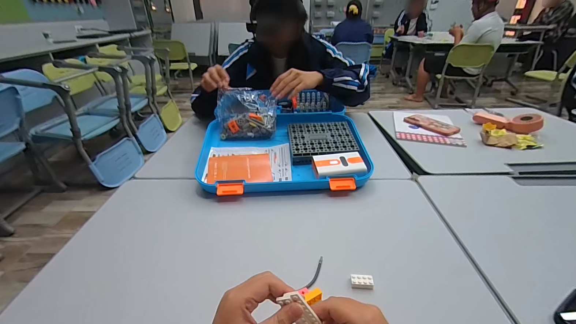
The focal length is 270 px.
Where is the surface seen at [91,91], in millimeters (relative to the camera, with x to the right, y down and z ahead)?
(-1395, -501, 1890)

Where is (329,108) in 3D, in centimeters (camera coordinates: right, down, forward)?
(13.8, -18.0, 89.2)

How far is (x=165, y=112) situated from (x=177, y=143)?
156.8 cm

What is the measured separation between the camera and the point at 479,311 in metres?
0.38

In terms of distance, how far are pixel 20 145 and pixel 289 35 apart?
144.5 centimetres

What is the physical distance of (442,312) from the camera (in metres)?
0.41

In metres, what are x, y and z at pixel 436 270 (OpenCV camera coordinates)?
(0.244, 0.179, 0.438)

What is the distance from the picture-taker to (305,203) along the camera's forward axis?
57.1 centimetres

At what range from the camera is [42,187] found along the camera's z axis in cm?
147.9

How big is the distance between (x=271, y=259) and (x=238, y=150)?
300 mm

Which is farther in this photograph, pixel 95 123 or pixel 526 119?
pixel 95 123

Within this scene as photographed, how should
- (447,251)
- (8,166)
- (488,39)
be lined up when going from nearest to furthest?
(447,251), (8,166), (488,39)

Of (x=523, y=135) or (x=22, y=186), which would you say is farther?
(x=22, y=186)

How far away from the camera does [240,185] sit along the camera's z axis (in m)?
0.56

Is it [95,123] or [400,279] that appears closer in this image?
[400,279]

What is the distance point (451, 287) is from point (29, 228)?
1.82 m

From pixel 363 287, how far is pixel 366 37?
2.44 m

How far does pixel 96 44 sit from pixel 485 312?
9.247 feet

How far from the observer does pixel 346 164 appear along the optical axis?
23.36 inches

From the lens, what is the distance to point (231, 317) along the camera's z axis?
251mm

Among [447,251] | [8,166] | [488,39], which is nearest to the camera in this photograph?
[447,251]

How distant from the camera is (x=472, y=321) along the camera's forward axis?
380 millimetres

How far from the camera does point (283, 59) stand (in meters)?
1.01
